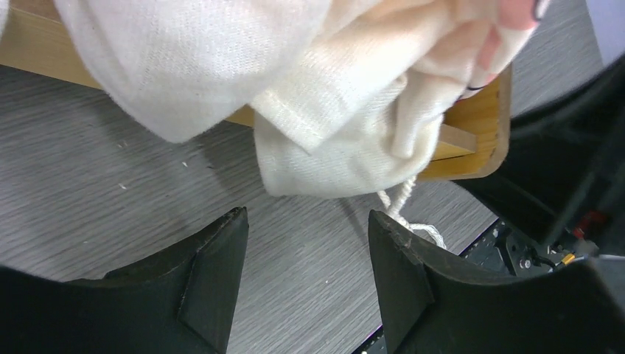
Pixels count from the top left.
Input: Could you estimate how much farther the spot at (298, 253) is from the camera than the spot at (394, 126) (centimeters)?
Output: About 9.3 centimetres.
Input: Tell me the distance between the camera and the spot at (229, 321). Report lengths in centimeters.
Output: About 11.6 centimetres.
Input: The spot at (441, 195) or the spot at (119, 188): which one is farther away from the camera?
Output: The spot at (441, 195).
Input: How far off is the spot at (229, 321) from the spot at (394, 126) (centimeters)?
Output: About 9.6 centimetres.
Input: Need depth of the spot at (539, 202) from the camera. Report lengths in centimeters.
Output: About 16.5 centimetres.
